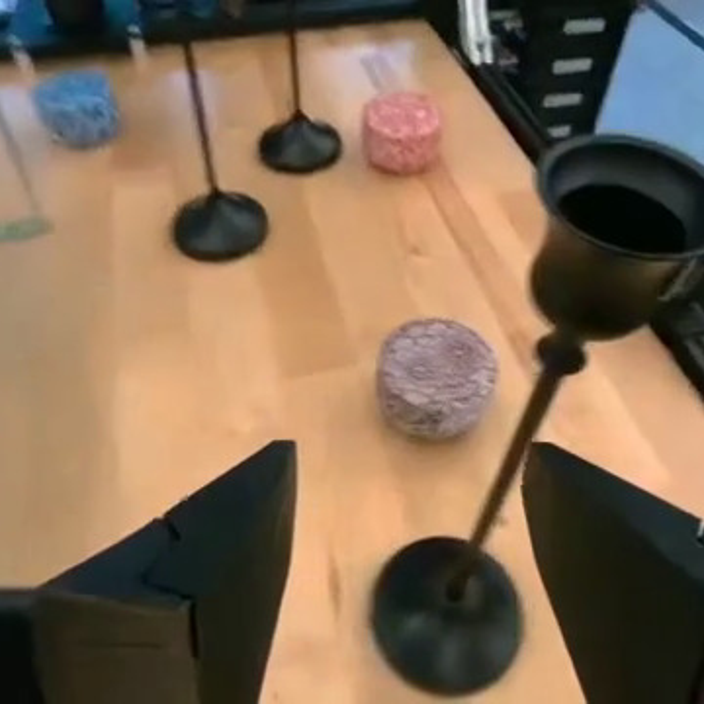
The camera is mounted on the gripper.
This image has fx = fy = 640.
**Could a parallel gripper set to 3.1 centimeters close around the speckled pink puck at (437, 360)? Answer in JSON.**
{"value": false}

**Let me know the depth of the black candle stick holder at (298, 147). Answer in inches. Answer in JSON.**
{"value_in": 19.8}

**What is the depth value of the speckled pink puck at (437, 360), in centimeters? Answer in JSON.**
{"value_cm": 33.6}

